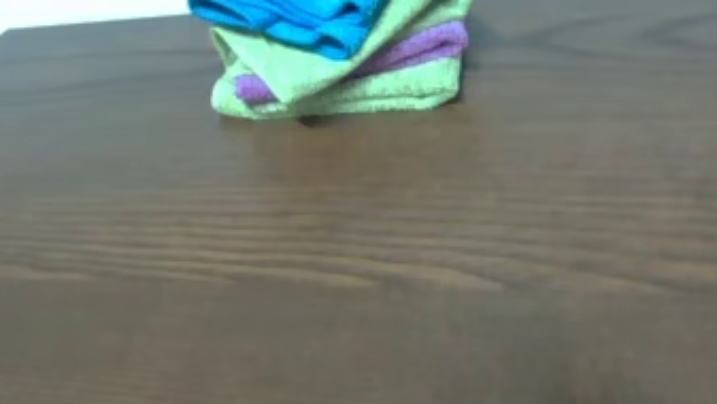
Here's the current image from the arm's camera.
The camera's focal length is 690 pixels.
What's the distance to point (452, 56) from the camera position? Use inches. A rough figure will do. Leave out the unit. Answer: 18
What's the distance to point (469, 124) from the camera position? Use inches. A rough figure will do. Leave out the unit. Answer: 17
What's the distance to point (532, 394) from the camera position? Use inches. A rough figure will do. Leave out the unit. Answer: 11
What's the distance to point (88, 149) from the camera position? Use inches. A rough figure will do. Leave out the unit. Answer: 19
What's the distance to point (441, 396) from the camera position? Use inches. A rough figure will do. Leave out the unit. Answer: 11
What's the distance to point (596, 256) from the camera position? Use inches. A rough figure will do. Leave out the unit. Answer: 13
